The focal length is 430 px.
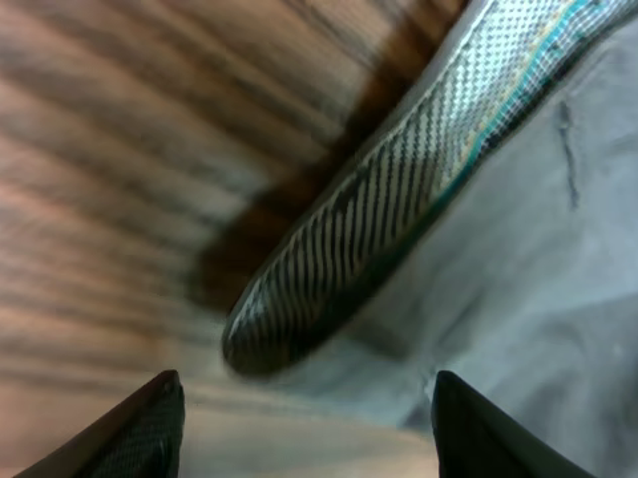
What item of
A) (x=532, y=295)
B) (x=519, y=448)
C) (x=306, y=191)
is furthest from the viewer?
(x=532, y=295)

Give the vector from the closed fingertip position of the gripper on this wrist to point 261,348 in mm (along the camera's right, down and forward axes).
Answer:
(-12, -7, 11)

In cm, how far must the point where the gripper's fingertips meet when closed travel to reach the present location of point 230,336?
2.2

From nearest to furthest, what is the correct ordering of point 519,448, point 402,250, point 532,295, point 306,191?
point 519,448
point 306,191
point 402,250
point 532,295

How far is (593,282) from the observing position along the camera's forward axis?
15.6 cm

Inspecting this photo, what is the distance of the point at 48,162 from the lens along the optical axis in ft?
0.208

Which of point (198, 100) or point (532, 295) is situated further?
point (532, 295)

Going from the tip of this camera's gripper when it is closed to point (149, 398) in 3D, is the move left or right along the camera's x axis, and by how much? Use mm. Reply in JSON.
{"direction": "left", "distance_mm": 28}

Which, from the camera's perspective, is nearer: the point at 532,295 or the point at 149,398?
the point at 149,398

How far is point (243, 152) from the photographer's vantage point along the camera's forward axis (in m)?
0.076

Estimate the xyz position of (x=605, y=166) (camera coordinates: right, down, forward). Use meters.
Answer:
(0.082, -0.021, 0.123)

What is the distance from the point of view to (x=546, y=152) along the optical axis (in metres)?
0.111

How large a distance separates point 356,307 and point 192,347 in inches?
1.66

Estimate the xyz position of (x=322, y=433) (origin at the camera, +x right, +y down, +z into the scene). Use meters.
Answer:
(0.001, 0.071, 0.156)

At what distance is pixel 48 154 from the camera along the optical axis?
63mm

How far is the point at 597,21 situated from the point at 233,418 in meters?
0.136

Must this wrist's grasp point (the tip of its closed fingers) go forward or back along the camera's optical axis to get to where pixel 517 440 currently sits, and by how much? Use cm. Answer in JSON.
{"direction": "back", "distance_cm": 3.1}

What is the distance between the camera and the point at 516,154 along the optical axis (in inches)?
4.25

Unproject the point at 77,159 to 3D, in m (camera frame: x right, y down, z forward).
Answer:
(-0.037, -0.012, 0.065)

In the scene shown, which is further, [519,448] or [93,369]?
[93,369]

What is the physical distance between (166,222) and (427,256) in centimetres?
6.8

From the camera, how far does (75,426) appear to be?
0.329ft

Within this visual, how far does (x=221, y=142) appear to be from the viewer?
73 mm

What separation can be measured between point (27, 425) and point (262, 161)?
80 millimetres

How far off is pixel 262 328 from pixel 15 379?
51 millimetres

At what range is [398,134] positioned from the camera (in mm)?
86
